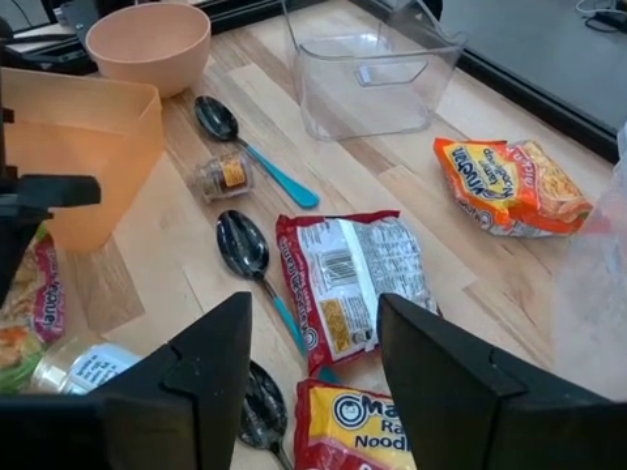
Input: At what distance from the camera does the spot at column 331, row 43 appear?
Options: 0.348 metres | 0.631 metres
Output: 0.631 metres
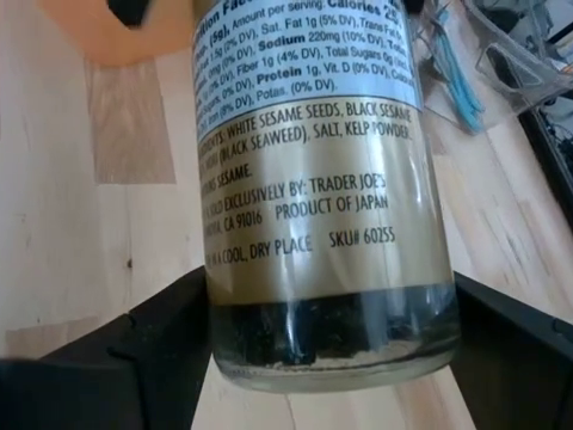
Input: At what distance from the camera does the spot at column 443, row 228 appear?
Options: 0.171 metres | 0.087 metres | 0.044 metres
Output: 0.087 metres
